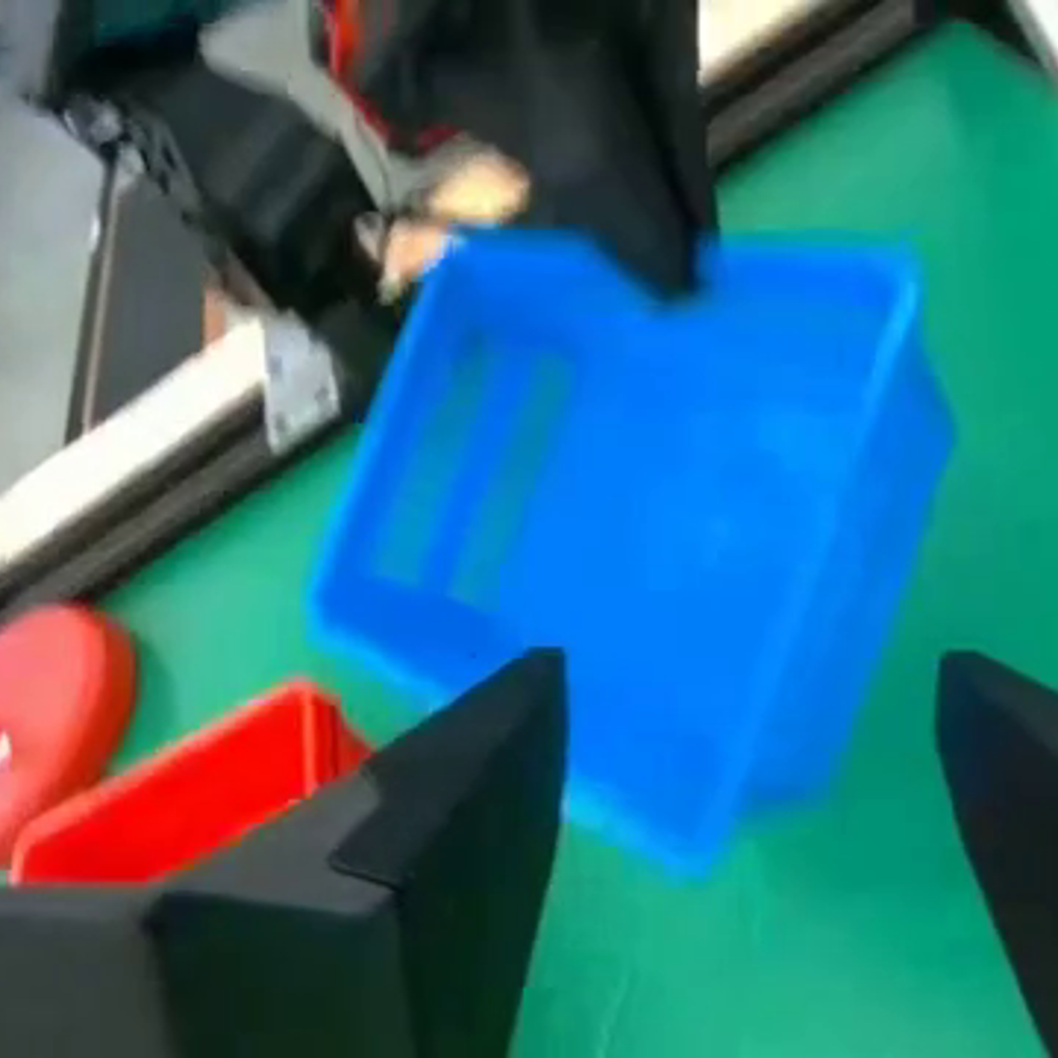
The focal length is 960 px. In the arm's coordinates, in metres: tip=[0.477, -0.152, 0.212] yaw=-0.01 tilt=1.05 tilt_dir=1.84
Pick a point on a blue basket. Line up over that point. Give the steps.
Blue basket: pixel (648, 468)
Spot straight below the gripper: (1040, 1016)
Error right in the image ~ -0.053 m
Error up in the image ~ 0.113 m
Image right, in the arm's axes = (cos(yaw), sin(yaw)) = (cos(-0.01), sin(-0.01)) = (1.000, -0.010)
Image up, in the arm's axes = (-sin(yaw), cos(yaw)) = (0.010, 1.000)
Move = error right * image right + error up * image up = -0.053 * (1.000, -0.010) + 0.113 * (0.010, 1.000) = (-0.052, 0.114) m
Target = tip + move = (0.477, -0.152) + (-0.052, 0.114) = (0.425, -0.038) m
Length of the move = sqrt((-0.052)**2 + 0.114**2) = 0.125 m
Lined up before the move (within 0.02 m)? 0.125 >= 0.02, so no
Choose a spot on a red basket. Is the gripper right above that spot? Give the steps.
Red basket: pixel (145, 824)
Spot straight below the gripper: (1040, 1016)
Error right in the image ~ -0.316 m
Error up in the image ~ 0.086 m
Image right, in the arm's axes = (cos(yaw), sin(yaw)) = (cos(-0.01), sin(-0.01)) = (1.000, -0.010)
Image up, in the arm's axes = (-sin(yaw), cos(yaw)) = (0.010, 1.000)
Move = error right * image right + error up * image up = -0.316 * (1.000, -0.010) + 0.086 * (0.010, 1.000) = (-0.315, 0.089) m
Target = tip + move = (0.477, -0.152) + (-0.315, 0.089) = (0.162, -0.063) m
Length of the move = sqrt((-0.315)**2 + 0.089**2) = 0.327 m
Lined up (within 0.02 m)? 0.327 >= 0.02, so no
